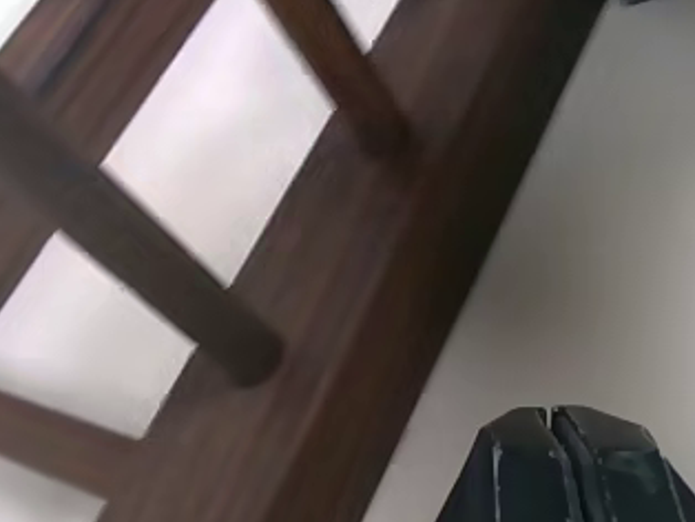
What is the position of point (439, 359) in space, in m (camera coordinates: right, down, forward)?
(0.014, 0.015, 0.136)

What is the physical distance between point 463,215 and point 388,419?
0.108ft

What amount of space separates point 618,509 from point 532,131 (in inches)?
3.54

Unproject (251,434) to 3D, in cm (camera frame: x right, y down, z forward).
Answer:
(-1.2, 2.2, 11.3)

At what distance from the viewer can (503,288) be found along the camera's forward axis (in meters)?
0.138

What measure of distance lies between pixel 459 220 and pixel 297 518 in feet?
0.165

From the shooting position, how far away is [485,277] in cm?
14.1

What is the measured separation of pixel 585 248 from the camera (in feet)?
0.440

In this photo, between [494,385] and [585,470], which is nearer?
[585,470]

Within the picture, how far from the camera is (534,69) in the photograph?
145 mm

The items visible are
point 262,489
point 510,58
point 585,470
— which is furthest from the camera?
point 510,58

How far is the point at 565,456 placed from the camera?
0.246 feet

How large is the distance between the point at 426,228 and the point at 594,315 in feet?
0.092

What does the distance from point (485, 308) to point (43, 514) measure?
0.269ft

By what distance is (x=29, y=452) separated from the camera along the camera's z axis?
0.149m

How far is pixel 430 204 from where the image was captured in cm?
12.6

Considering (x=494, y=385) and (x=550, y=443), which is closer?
(x=550, y=443)

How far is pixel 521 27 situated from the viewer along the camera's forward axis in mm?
141

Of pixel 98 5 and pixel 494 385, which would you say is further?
pixel 98 5

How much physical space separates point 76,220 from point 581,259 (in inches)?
2.88

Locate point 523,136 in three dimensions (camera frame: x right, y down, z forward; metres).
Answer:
(0.029, -0.021, 0.145)

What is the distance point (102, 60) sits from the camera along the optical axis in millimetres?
227

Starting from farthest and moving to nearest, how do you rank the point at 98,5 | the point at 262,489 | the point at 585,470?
the point at 98,5, the point at 262,489, the point at 585,470
